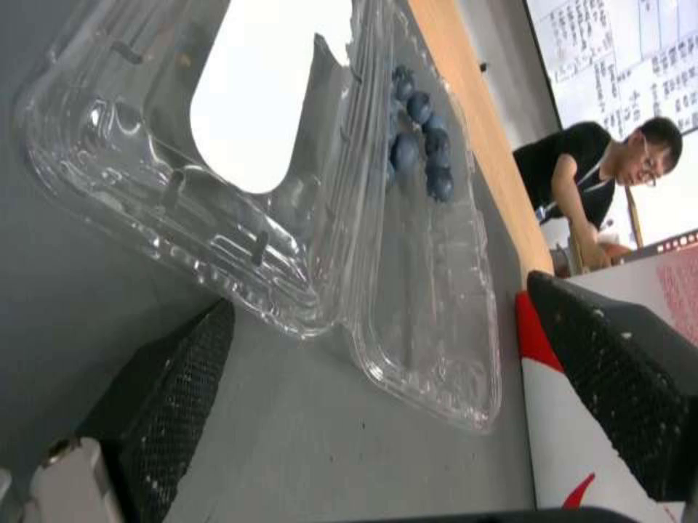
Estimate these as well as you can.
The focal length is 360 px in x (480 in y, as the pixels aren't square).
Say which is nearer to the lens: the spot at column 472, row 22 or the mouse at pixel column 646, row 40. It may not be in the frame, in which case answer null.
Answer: null
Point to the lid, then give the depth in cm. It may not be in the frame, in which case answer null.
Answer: column 182, row 182, 11.7 centimeters
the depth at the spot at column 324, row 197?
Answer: approx. 17.3 centimeters
